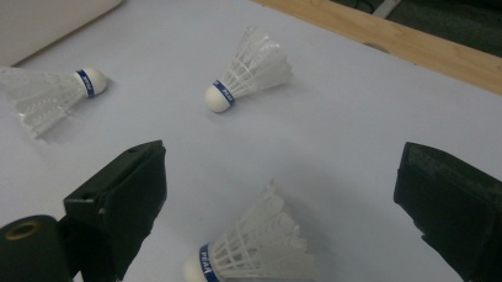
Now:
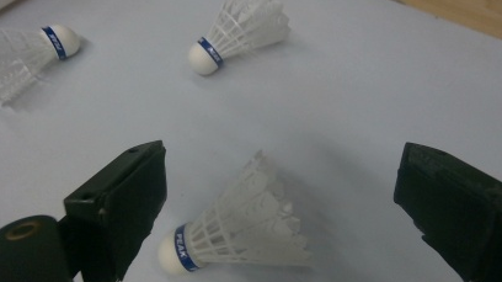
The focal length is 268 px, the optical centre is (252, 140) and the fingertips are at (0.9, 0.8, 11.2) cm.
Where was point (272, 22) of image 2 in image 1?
[278, 69]
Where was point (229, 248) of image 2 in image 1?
[249, 263]
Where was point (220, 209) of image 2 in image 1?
[241, 229]
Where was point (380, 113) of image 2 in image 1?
[371, 146]
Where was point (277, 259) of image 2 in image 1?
[291, 271]
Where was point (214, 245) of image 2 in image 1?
[236, 261]
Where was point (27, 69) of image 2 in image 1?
[60, 106]
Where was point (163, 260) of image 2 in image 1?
[188, 277]
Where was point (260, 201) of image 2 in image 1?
[277, 220]
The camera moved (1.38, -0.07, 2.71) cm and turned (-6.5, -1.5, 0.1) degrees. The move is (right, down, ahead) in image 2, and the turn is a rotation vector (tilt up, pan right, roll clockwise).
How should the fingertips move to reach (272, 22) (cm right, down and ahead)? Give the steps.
In image 1: (278, 69)
Lens distortion: small
With the camera's turn undone = (278, 69) rotated by (6.5, 1.5, -0.1) degrees = (286, 35)
Disparity in x = 286 - 272 = 14 px
Pixels from centre = 286 - 252 = 34 px
Depth = (focal length * move right - pixels from centre * move ahead) / disparity = (268 * 1.38 - 34 * 2.71) / 14 = (369.84 - 92.14) / 14 = 277.7 / 14 = 19.8 cm
Right of the camera = (x - centre x) * depth / focal length = (272 - 252) * 19.8 / 268 = 1.5 cm
Down from the camera = (y - centre y) * depth / focal length = (22 - 140) * 19.8 / 268 = -8.7 cm
From the fingertips = (right, down, depth) - fingertips = (1.5, -8.7, 19.8) - (0.9, 0.8, 11.2) = (0.6, -9.5, 8.6) cm
Is that point where the fingertips would close? no
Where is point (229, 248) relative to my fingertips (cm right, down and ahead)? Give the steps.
In image 1: (249, 263)
Lens distortion: small
With the camera's turn undone = (249, 263) rotated by (6.5, 1.5, -0.1) degrees = (256, 228)
Disparity in x = 256 - 229 = 27 px
Pixels from centre = 256 - 252 = 4 px
Depth = (focal length * move right - pixels from centre * move ahead) / disparity = (268 * 1.38 - 4 * 2.71) / 27 = (369.84 - 10.84) / 27 = 359 / 27 = 13.3 cm
Right of the camera = (x - centre x) * depth / focal length = (229 - 252) * 13.3 / 268 = -1.1 cm
Down from the camera = (y - centre y) * depth / focal length = (248 - 140) * 13.3 / 268 = 5.4 cm
From the fingertips = (right, down, depth) - fingertips = (-1.1, 5.4, 13.3) - (0.9, 0.8, 11.2) = (-2.0, 4.6, 2.1) cm
Is that point where the fingertips would close? no
